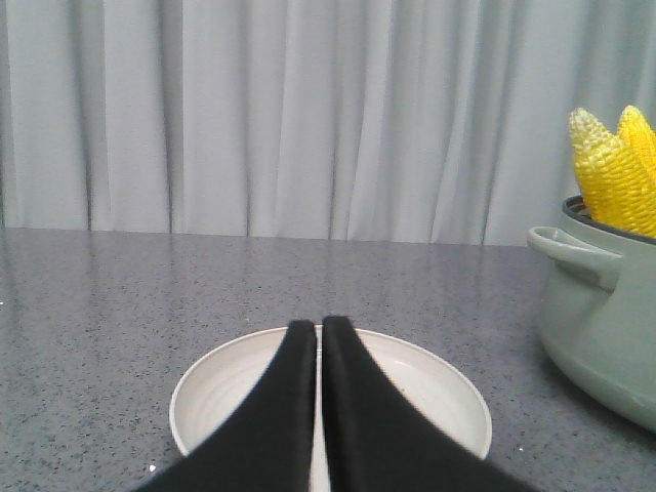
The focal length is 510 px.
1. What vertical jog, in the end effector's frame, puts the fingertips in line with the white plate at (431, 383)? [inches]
6.6 inches down
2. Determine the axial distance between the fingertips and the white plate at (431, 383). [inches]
about 7.7 inches
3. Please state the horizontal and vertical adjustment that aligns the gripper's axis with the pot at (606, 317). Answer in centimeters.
19.2 centimeters right and 10.9 centimeters down
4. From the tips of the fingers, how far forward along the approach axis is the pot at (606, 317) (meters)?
about 0.187 meters
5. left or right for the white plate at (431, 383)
right
